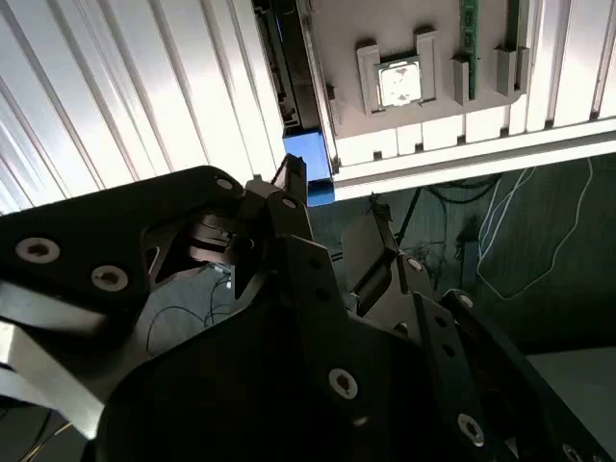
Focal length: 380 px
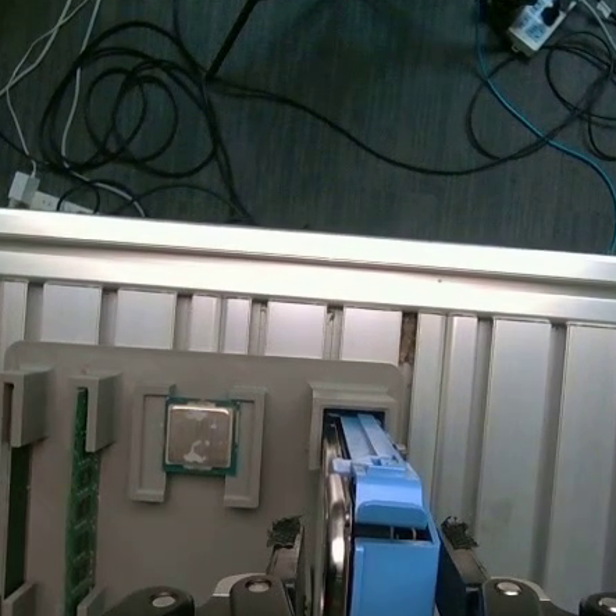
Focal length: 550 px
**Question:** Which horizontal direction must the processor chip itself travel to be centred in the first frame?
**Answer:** left

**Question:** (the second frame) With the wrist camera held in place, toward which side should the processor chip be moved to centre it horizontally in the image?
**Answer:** right

